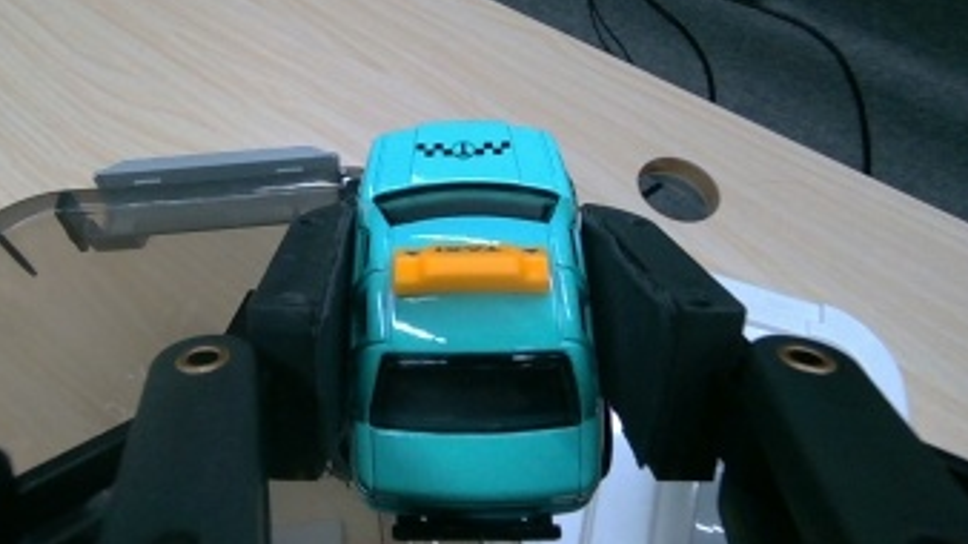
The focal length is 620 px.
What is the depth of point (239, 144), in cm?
39.2
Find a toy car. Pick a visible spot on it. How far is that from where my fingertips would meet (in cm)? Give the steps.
Where the fingertips would meet: pixel (463, 247), depth ≈ 11.2 cm
Toy car: pixel (468, 327), depth ≈ 8.2 cm
Forward = object depth − fingertip depth = 8.2 − 11.2 = -3.0 cm
Right of the fingertips ≈ -0.2 cm
Down from the fingertips ≈ 0.9 cm
Distance = √(forward² + right² + down²) = √((-3.0)² + (-0.2)² + 0.9²) = 3.1 cm
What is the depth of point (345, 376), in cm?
8.4
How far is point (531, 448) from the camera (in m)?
0.078
